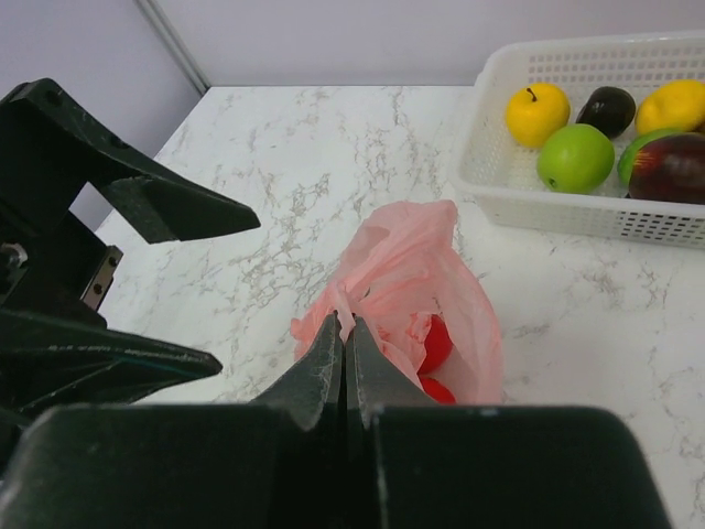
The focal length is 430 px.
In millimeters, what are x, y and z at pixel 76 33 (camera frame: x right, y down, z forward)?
(-503, -425, 781)

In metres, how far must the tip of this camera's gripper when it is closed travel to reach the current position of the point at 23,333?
0.118

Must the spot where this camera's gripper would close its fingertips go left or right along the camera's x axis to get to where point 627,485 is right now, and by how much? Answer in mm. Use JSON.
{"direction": "right", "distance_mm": 21}

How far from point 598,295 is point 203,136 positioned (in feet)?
2.534

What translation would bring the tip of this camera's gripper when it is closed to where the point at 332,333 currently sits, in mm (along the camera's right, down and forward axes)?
(-3, -1, -25)

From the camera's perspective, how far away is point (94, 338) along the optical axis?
0.539ft

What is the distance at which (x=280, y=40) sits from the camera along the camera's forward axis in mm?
822

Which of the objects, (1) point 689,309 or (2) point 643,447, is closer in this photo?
(2) point 643,447

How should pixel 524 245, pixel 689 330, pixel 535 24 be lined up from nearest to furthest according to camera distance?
1. pixel 689 330
2. pixel 524 245
3. pixel 535 24

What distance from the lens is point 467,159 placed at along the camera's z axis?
0.502m

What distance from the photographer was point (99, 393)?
187mm

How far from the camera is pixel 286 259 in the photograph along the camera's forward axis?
0.629 meters

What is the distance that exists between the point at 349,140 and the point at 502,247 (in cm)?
33.5

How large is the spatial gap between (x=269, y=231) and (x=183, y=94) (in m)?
0.548

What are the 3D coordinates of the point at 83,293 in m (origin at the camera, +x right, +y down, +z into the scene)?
(-0.141, 0.015, 0.225)

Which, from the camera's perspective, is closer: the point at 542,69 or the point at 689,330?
the point at 689,330

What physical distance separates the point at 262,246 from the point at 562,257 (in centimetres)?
41.4

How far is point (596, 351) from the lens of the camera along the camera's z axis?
43.3 centimetres

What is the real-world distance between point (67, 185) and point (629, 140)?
1.990 ft

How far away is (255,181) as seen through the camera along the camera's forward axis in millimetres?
750

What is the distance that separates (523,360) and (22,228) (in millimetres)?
435

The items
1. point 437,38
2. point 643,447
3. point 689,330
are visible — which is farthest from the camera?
point 437,38

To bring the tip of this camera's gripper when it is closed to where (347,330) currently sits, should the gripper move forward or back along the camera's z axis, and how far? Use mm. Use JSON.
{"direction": "back", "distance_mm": 20}

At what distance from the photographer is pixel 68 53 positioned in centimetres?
77.7

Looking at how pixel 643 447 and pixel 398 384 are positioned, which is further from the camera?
pixel 643 447

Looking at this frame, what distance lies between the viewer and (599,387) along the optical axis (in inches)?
16.32

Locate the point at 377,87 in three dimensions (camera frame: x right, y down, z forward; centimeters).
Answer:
(4.9, -32.7, 78.8)
